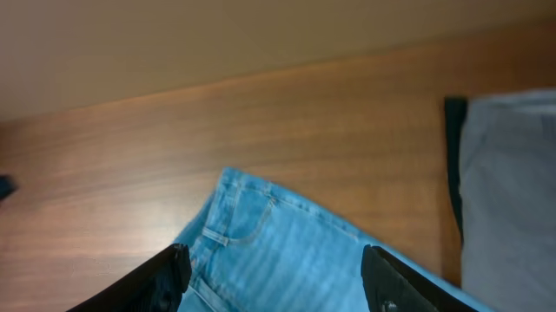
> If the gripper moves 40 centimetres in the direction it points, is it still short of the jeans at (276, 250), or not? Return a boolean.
False
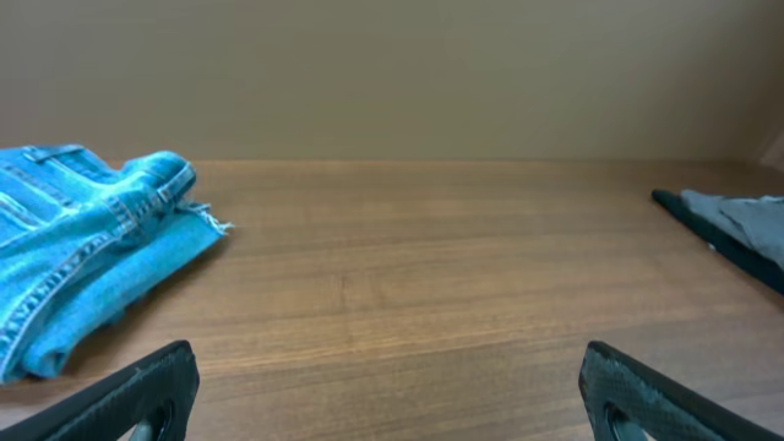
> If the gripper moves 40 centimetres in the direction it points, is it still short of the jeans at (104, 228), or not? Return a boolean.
False
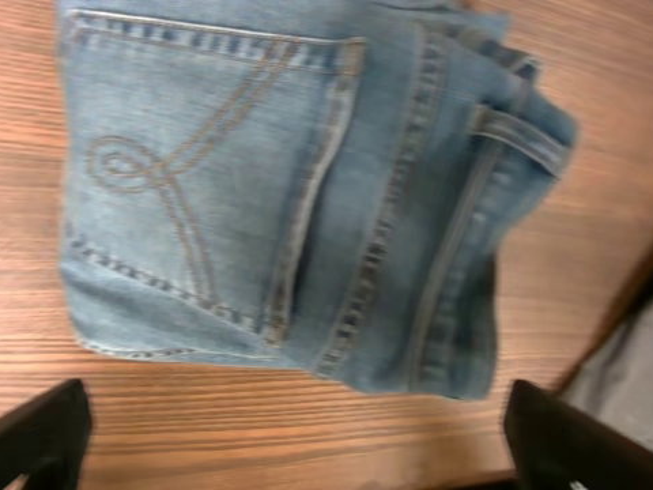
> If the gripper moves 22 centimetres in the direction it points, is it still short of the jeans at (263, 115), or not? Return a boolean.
False
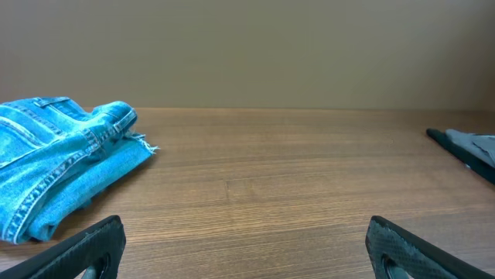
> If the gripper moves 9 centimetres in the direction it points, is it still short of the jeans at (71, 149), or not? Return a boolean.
True
